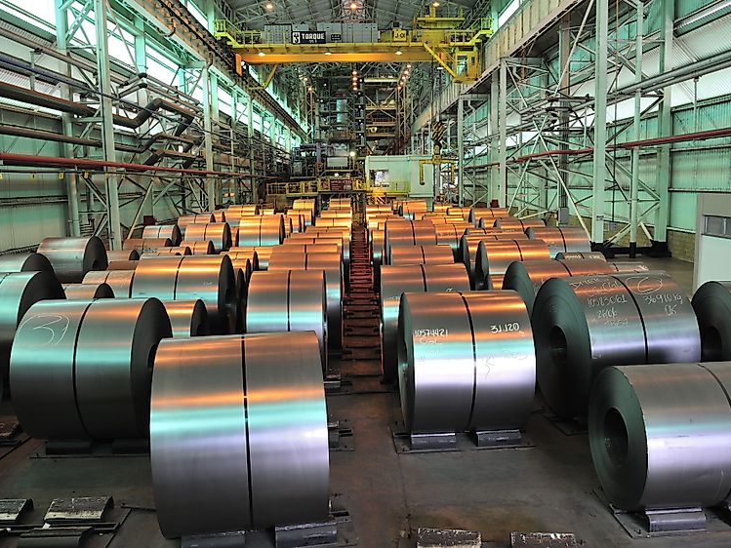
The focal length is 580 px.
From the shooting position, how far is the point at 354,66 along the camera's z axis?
55.7 m

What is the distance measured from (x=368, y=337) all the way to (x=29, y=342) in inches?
191

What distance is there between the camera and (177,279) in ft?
25.1

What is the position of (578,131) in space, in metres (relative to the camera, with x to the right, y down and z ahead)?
(7.75, -5.20, 20.87)

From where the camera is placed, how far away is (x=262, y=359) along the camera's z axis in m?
3.89

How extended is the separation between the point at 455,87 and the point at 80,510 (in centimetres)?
3299

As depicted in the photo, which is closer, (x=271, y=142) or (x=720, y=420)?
(x=720, y=420)

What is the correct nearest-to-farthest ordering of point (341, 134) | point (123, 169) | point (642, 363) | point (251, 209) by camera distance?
point (642, 363)
point (123, 169)
point (251, 209)
point (341, 134)

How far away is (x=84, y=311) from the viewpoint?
17.7ft

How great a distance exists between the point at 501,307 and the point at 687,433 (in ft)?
6.31

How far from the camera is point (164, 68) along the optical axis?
24771mm

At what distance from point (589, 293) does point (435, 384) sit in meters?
1.77

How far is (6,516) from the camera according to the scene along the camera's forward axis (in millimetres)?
4158

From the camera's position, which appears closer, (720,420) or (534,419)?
(720,420)

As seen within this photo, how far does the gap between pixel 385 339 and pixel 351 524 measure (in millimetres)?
2881

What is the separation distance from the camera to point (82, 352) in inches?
203

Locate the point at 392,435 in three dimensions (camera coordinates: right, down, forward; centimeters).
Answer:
(26, 153, 550)

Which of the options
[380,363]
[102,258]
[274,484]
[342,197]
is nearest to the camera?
[274,484]

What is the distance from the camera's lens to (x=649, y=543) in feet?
12.3

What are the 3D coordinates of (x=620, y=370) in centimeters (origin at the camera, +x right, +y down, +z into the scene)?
(188, 71, 422)

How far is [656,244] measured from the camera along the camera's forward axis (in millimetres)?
17118

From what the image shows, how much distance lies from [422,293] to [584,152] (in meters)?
12.3

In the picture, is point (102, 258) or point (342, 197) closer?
point (102, 258)
